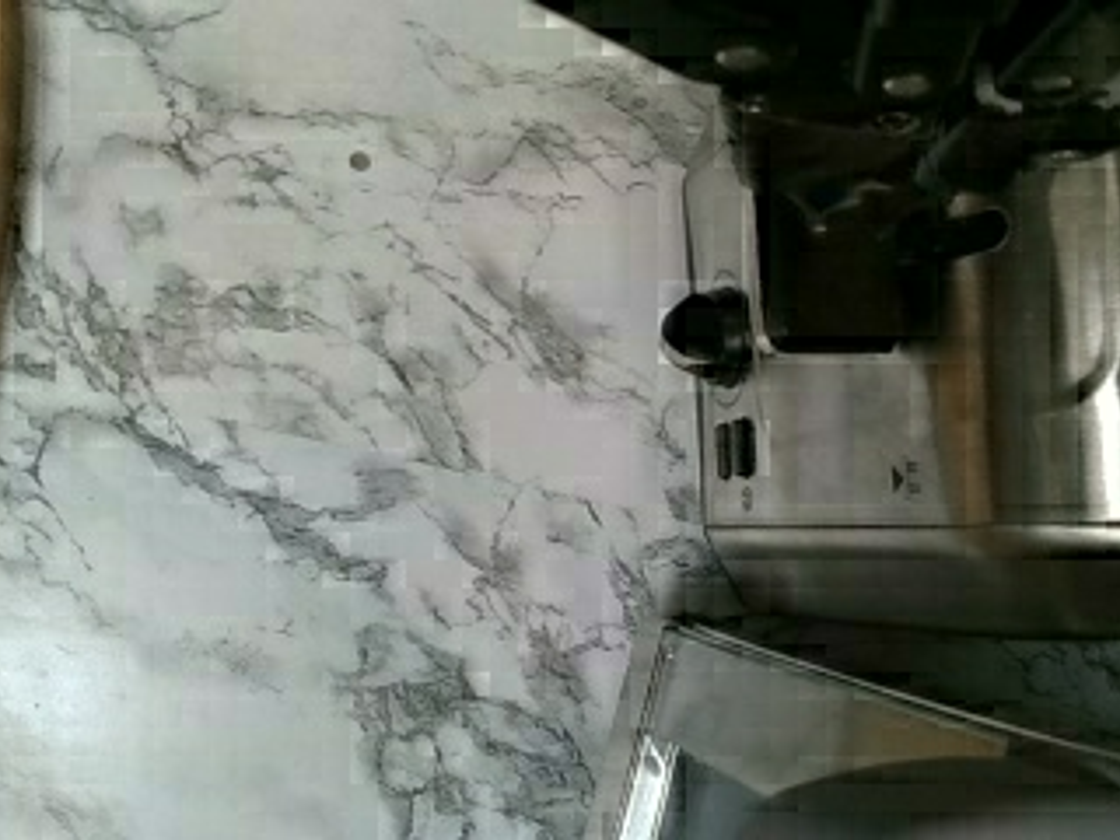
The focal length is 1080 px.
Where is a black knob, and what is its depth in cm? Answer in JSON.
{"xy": [708, 323], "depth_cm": 29.2}
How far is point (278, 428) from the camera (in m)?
0.318
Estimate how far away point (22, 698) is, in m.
0.293
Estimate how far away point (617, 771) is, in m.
0.287
